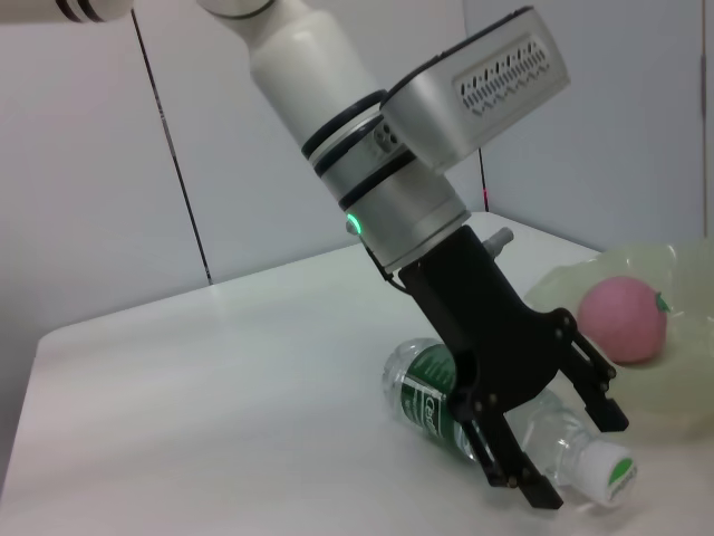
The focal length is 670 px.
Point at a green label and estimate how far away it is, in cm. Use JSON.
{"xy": [430, 376], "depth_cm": 44.7}
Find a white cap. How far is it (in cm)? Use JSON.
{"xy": [606, 471], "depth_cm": 36.1}
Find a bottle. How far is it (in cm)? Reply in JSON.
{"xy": [576, 458], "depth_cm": 37.8}
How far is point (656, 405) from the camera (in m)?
0.435
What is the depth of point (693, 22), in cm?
53.9
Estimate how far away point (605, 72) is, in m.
0.654
